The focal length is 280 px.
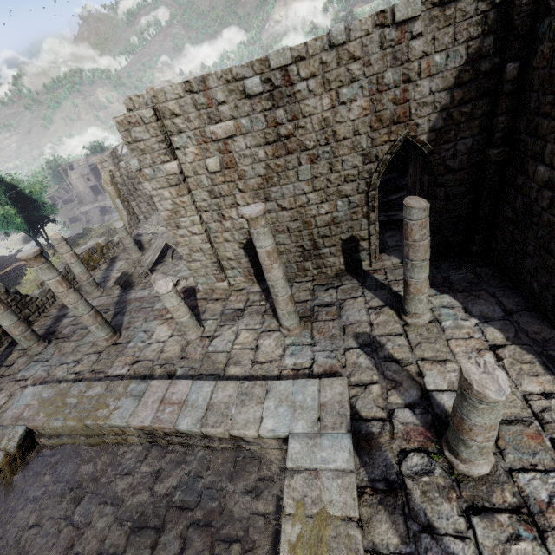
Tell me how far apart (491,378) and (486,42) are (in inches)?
294

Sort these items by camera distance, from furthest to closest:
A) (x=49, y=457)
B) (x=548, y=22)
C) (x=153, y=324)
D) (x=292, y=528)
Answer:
1. (x=153, y=324)
2. (x=49, y=457)
3. (x=548, y=22)
4. (x=292, y=528)

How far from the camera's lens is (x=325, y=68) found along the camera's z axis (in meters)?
7.02

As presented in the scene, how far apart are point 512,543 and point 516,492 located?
2.30ft

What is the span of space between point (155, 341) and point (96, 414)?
111 inches

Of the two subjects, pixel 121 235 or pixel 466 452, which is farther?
pixel 121 235

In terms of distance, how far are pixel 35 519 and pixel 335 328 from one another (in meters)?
8.25

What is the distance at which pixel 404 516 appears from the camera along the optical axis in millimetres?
4410

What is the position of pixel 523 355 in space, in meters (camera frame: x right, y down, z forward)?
(5.34, 1.70, 6.02)

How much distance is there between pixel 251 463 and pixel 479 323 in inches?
250

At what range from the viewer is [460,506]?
4.34 m

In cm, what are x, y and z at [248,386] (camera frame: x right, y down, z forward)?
(-71, 267, 680)

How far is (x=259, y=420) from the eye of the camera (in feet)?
19.8

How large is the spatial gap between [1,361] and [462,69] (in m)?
18.1

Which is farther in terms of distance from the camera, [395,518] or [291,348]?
[291,348]

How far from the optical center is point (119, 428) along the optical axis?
7039mm

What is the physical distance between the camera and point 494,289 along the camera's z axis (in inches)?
303

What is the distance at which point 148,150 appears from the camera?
8.30 m

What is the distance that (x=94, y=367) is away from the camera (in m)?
9.29

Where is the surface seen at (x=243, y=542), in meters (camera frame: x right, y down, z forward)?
(-0.60, 4.66, 4.88)

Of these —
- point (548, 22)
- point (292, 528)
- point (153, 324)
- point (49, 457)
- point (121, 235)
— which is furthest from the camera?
point (121, 235)

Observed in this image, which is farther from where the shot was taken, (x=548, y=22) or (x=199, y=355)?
(x=199, y=355)

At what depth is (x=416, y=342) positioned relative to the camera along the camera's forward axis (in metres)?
6.95
